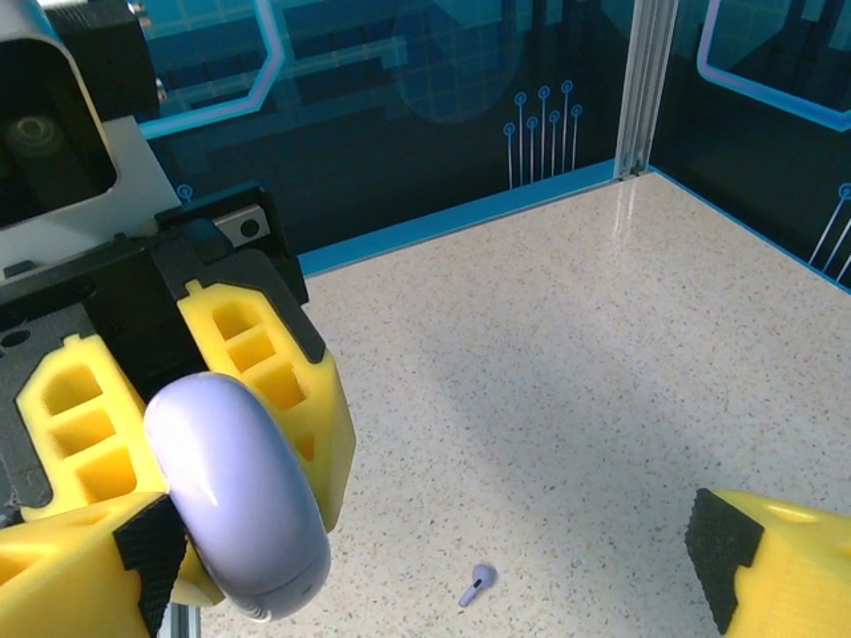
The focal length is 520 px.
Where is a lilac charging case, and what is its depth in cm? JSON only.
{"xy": [241, 492], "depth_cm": 8.8}
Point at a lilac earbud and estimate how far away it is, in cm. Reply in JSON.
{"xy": [483, 572], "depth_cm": 38.8}
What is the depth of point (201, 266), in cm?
13.5
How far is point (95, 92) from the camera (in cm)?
11.2
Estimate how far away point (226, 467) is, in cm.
8.9
